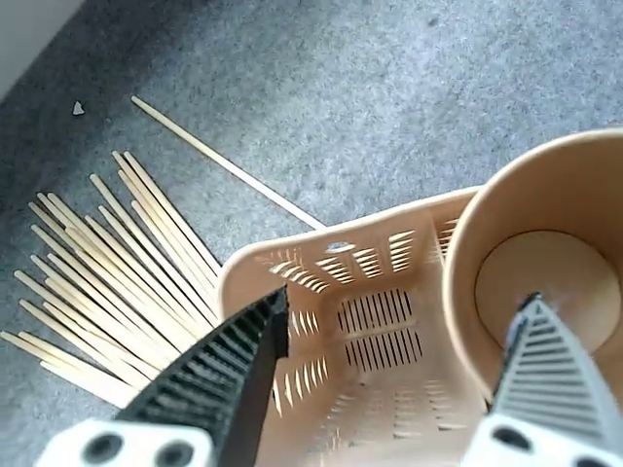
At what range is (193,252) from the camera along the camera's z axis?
0.321 m

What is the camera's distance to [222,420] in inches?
3.26

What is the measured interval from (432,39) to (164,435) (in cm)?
31.2

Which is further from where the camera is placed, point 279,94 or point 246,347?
point 279,94

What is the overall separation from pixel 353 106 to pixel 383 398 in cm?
19.9

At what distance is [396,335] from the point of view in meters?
0.287

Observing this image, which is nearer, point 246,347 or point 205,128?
point 246,347

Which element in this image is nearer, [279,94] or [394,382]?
[394,382]

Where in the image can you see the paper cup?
(527, 195)

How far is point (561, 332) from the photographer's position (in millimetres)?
101

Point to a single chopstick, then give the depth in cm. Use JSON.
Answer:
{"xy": [224, 164], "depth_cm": 32.7}

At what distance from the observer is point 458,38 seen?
30.8cm

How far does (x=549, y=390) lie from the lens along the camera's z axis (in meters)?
0.086

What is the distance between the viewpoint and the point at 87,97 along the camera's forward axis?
0.360 meters

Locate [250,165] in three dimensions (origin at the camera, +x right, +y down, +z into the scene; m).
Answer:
(-0.045, -0.049, 0.324)

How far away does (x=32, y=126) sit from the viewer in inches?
14.43

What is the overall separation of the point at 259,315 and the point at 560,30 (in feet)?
0.978

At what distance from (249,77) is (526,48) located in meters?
0.195

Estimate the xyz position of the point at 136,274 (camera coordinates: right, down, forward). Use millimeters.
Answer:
(-130, 32, 328)
